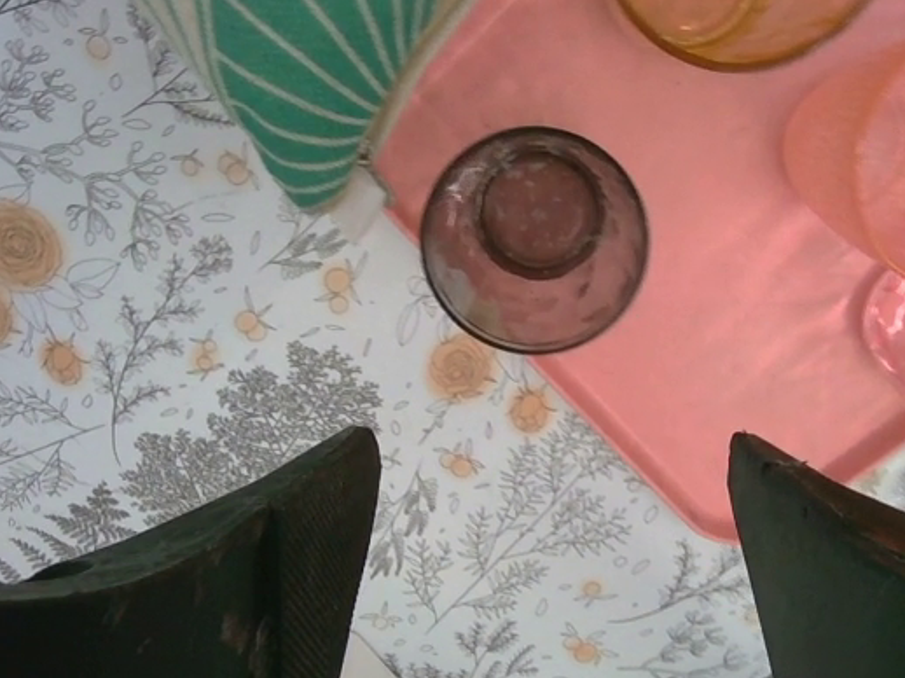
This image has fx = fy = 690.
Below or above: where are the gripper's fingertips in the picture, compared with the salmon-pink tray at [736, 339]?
Below
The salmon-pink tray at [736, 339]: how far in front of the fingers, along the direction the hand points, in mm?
Roughly 126 millimeters
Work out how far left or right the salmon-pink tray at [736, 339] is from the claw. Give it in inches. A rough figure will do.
Right by 3 inches
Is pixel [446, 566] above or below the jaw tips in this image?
Below
